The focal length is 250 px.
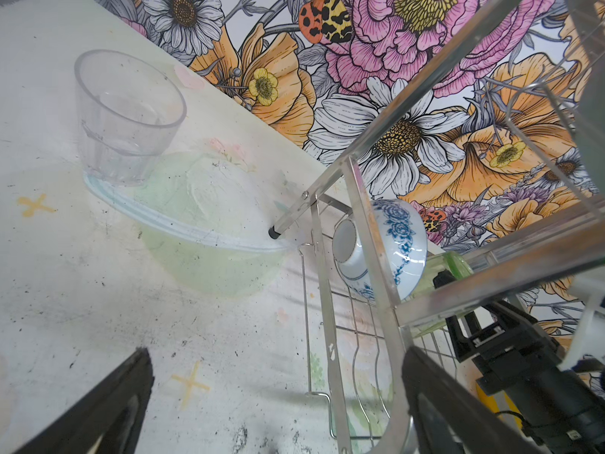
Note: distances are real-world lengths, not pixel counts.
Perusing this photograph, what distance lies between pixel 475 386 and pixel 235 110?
0.64m

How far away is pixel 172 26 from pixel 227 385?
50.7 centimetres

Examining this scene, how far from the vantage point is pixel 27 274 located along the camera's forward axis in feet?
0.55

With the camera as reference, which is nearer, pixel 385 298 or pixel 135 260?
pixel 385 298

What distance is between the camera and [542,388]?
0.802ft

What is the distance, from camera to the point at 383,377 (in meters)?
0.36

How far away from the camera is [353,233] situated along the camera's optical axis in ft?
0.92

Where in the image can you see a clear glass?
[126,118]

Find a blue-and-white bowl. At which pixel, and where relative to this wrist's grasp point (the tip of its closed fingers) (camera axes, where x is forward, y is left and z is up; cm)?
(396, 243), offset (16.5, -10.0, 3.4)

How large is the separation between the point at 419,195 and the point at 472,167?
4.72 inches

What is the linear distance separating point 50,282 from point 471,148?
0.71 m

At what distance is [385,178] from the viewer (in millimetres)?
640

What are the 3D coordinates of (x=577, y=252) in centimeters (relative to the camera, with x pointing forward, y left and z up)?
(11.4, -10.9, -0.9)

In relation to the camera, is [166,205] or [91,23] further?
[91,23]

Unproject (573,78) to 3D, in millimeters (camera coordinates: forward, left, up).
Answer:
(490, -473, 245)

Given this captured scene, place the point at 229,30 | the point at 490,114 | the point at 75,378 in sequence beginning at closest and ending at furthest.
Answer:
1. the point at 75,378
2. the point at 229,30
3. the point at 490,114

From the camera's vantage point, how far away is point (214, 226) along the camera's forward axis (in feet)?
0.97

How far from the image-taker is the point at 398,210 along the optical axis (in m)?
0.28

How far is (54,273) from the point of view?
0.18 m
